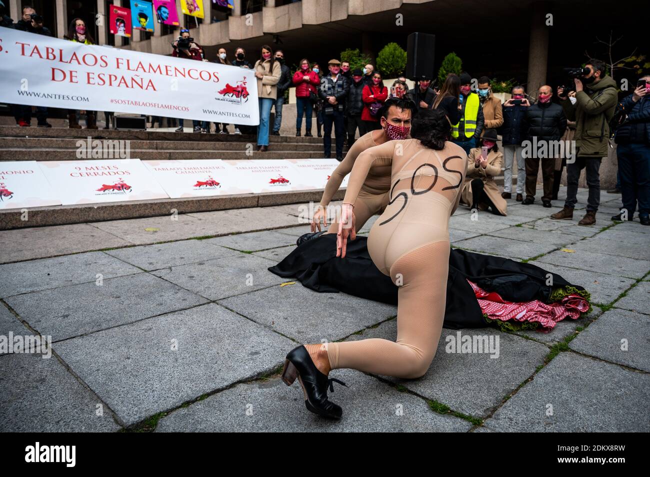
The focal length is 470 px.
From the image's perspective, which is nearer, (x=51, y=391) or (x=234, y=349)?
(x=51, y=391)

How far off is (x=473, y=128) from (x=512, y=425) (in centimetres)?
793

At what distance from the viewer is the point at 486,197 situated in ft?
28.7

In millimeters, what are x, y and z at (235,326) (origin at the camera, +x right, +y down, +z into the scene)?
(-621, 608, 3279)

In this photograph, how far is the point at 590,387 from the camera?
259 centimetres

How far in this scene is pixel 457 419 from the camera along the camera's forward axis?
2260 mm

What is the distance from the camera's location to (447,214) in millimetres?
2830

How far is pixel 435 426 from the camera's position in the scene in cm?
220

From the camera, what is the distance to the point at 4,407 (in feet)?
7.30

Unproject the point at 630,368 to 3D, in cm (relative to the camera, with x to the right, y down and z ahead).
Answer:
(183, 78, 283)

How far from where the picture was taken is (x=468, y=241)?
6.31 metres

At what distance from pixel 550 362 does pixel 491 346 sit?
37cm

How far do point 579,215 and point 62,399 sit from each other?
9005 mm

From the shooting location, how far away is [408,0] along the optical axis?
17.2 m

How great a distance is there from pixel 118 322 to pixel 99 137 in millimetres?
7221

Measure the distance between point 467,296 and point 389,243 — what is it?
1205 millimetres

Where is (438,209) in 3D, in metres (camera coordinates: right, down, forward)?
(0.67, -0.17, 2.78)

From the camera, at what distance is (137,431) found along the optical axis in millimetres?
2098

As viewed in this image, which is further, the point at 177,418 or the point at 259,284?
the point at 259,284

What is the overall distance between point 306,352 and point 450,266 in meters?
2.22
